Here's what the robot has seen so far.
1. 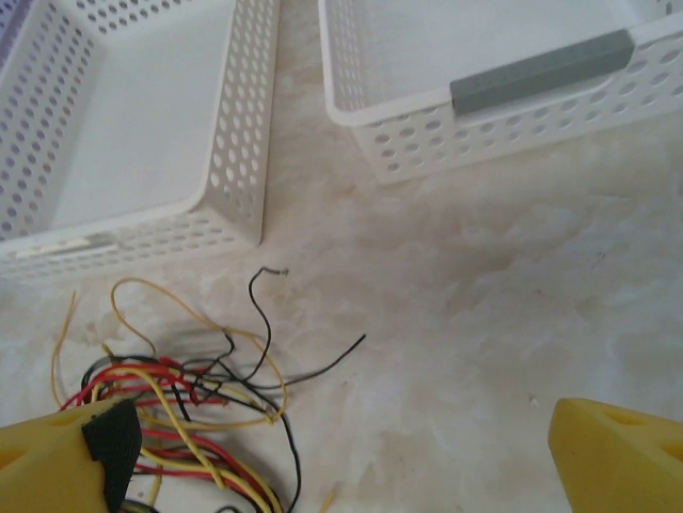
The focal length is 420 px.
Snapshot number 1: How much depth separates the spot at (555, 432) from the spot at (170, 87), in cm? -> 33.4 centimetres
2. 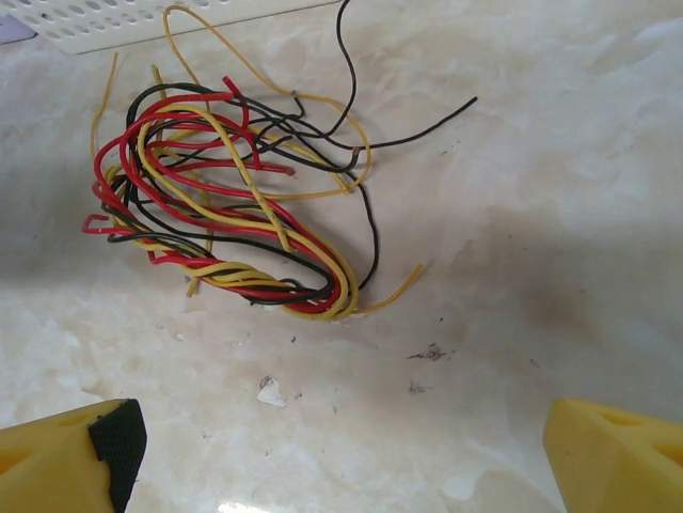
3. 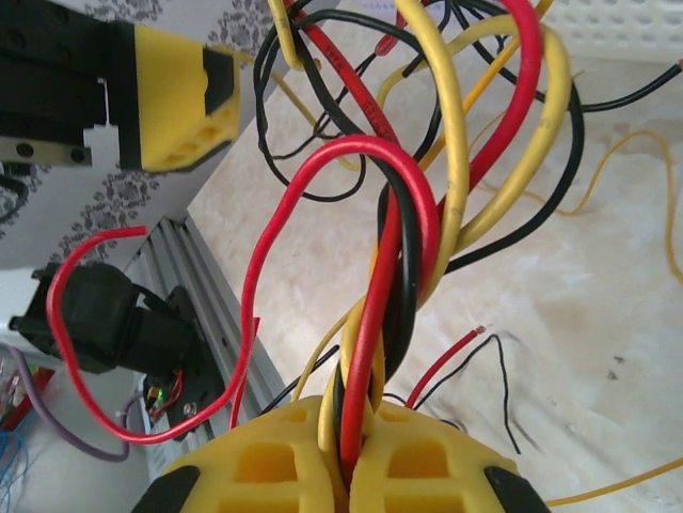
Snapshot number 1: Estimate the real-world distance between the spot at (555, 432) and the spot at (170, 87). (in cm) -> 45.5 centimetres
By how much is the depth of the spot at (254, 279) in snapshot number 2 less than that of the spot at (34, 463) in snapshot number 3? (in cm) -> 42.7 centimetres
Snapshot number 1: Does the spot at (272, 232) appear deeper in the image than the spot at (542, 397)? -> yes
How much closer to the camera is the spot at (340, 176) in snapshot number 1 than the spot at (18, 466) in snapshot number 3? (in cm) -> 32.7 centimetres
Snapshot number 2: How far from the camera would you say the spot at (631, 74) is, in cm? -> 18.0 centimetres
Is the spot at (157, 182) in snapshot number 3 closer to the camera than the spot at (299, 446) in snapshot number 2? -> no
